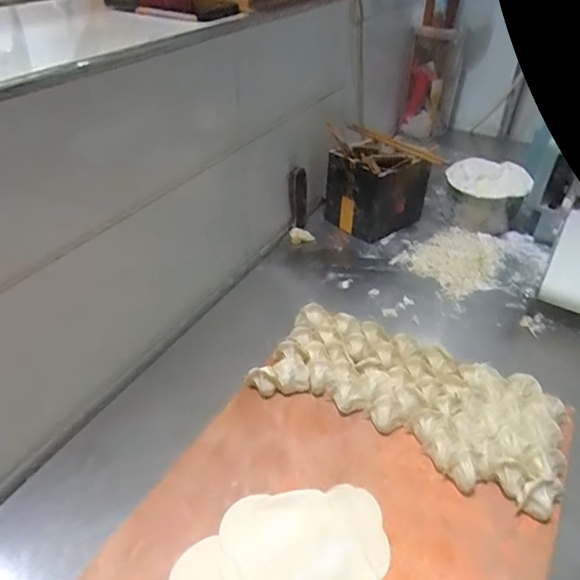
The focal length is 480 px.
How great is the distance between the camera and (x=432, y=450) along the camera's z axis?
1.693 ft

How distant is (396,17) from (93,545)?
1.179 metres

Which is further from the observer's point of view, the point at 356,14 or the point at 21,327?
the point at 356,14

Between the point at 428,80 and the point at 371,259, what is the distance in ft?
1.928

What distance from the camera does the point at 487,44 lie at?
3.878 feet

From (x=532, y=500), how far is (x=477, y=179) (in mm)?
636

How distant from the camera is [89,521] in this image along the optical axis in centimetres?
47.6

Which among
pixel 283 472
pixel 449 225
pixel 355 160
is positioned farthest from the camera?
pixel 449 225

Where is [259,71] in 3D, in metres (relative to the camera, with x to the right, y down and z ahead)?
(-0.047, -0.335, 0.742)

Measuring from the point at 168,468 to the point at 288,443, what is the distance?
0.432 ft

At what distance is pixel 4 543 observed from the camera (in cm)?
45.5

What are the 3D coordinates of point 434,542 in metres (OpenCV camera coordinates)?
(0.135, 0.237, 0.455)

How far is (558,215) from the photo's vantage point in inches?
33.33

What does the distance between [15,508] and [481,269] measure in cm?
71.5

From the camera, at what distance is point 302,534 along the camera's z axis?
0.443 meters

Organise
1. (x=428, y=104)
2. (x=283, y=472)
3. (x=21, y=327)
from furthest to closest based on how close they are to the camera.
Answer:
(x=428, y=104), (x=283, y=472), (x=21, y=327)

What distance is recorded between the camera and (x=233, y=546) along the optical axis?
44.6 cm

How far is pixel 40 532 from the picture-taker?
0.465 meters

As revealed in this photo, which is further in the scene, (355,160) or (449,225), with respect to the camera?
(449,225)

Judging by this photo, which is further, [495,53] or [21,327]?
[495,53]

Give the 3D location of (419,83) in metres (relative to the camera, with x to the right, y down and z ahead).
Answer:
(0.314, -0.502, 1.178)

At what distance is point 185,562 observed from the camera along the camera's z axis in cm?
43.8

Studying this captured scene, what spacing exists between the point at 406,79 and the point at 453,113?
0.169 m
